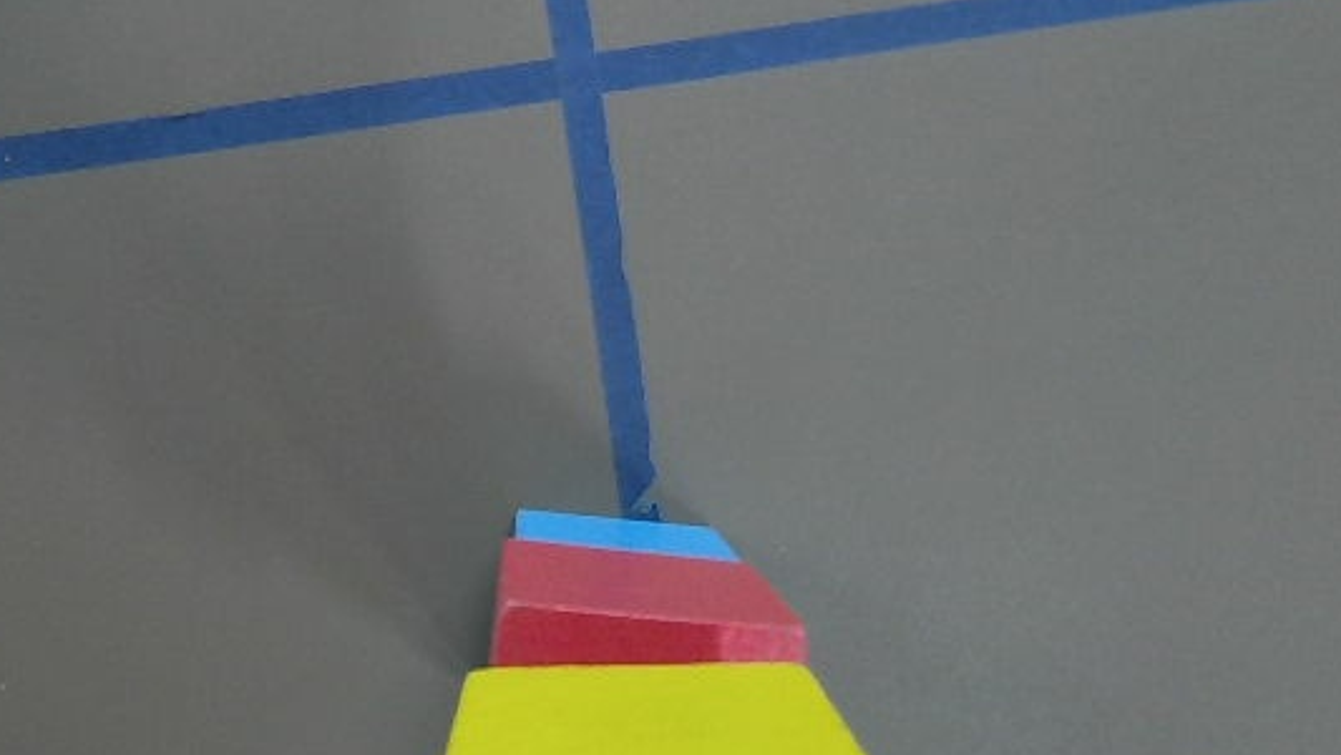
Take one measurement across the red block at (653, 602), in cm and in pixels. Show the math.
Real size ≈ 5.2 cm
Opposite edges: (499, 602), (783, 602)
Size in pixels = 783 − 499 = 284 px
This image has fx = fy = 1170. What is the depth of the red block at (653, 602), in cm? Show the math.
Depth = focal length × real size ÷ size in pixels = 1170 × 5.2 ÷ 284 = 21.4 cm
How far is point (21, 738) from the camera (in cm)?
27.9
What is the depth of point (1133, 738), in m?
0.295
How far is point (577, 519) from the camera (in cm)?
28.0
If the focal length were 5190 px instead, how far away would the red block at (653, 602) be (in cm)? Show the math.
Depth = focal length × real size ÷ size in pixels = 5190 × 5.2 ÷ 284 = 95.0 cm
